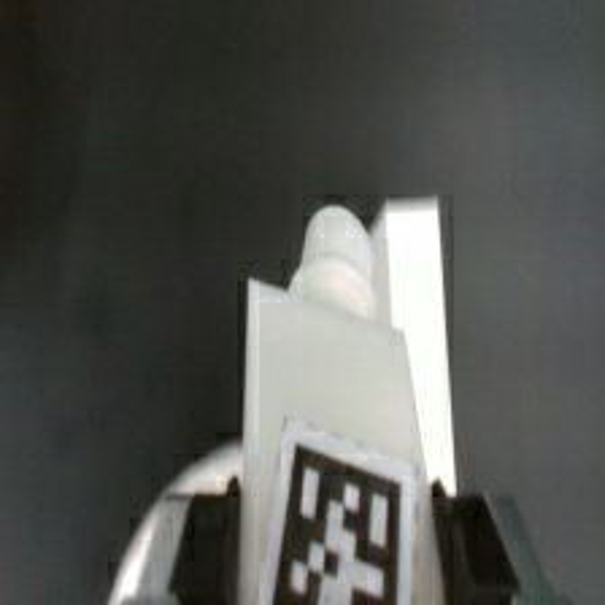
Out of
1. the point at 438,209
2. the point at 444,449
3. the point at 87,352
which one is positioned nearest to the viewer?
the point at 444,449

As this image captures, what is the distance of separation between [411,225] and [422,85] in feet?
0.20

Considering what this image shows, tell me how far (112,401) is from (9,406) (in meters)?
0.04

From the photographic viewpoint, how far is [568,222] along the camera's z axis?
0.669 ft

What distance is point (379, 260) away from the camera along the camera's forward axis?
0.17m

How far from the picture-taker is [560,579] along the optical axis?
0.19 m

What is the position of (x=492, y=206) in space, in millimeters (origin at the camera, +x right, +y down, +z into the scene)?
(87, -24, 201)

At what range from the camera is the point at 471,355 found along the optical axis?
193 millimetres

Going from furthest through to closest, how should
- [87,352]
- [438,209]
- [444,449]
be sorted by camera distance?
[438,209] → [87,352] → [444,449]

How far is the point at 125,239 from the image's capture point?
183 millimetres

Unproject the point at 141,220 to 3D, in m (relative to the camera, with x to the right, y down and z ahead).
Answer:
(-0.071, -0.019, 0.184)

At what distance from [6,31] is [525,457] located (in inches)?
9.92

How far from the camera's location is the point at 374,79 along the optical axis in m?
0.20

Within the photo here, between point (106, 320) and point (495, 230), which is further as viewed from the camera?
point (495, 230)

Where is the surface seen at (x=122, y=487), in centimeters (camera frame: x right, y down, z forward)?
(-7.4, 4.3, 17.3)

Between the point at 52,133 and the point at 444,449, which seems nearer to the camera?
the point at 444,449

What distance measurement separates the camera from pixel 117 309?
0.18m

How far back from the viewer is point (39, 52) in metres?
0.19

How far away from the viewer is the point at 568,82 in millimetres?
211

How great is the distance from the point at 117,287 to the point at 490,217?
6.61 inches

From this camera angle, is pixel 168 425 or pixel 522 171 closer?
pixel 168 425

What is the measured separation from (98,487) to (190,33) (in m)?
0.12

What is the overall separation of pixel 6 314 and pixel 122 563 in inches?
2.94
